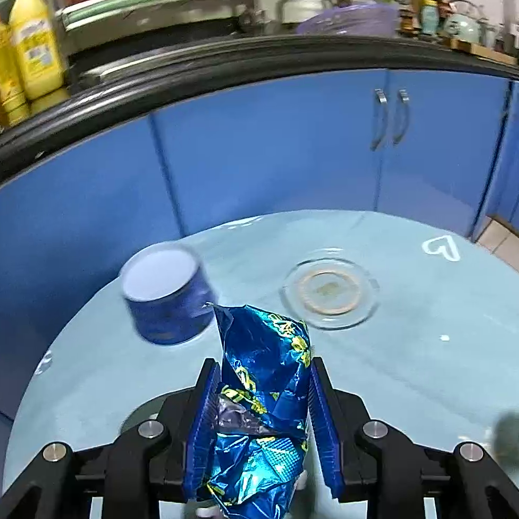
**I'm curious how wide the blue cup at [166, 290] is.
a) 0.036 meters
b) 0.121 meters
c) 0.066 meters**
c) 0.066 meters

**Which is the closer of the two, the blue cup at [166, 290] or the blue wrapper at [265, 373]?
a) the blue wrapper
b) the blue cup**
a) the blue wrapper

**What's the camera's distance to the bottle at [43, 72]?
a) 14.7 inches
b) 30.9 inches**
a) 14.7 inches

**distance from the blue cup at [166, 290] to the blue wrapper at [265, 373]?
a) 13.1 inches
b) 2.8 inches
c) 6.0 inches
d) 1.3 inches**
c) 6.0 inches

